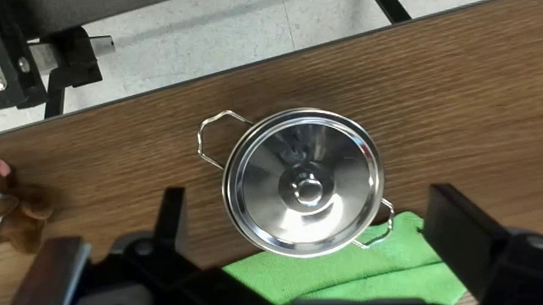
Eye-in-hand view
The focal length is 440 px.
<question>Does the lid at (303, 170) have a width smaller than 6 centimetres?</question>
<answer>no</answer>
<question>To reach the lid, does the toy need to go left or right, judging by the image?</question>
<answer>right</answer>
